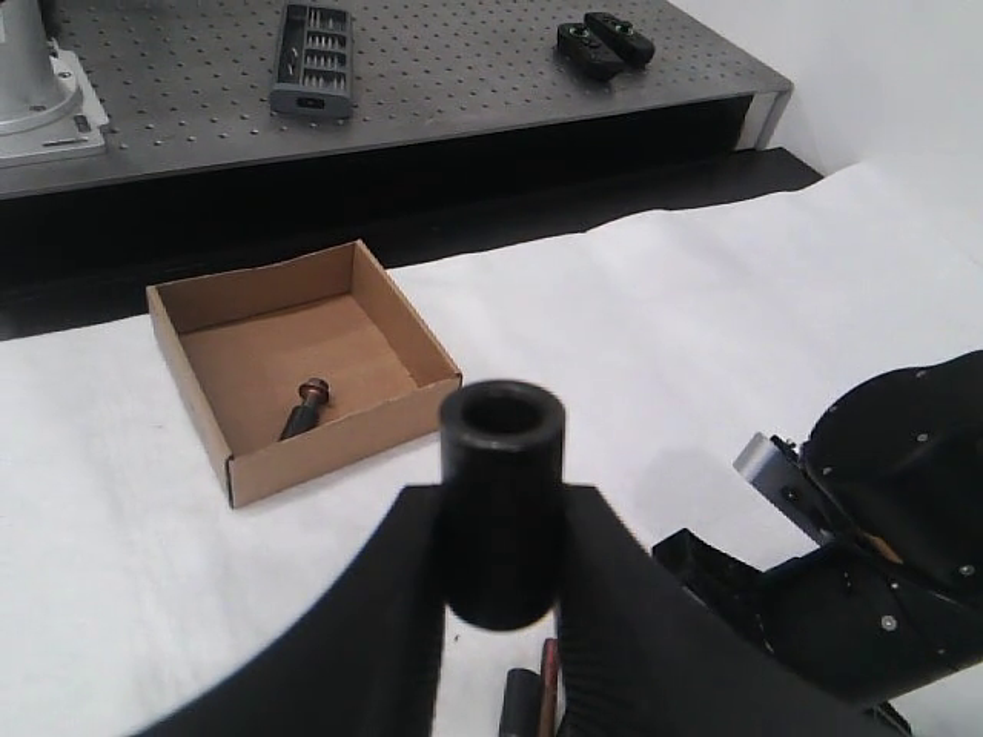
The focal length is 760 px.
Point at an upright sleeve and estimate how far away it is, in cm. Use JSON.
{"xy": [503, 462], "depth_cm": 9.9}
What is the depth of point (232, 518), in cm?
43.3
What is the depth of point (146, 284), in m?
0.564
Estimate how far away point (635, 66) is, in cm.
82.9
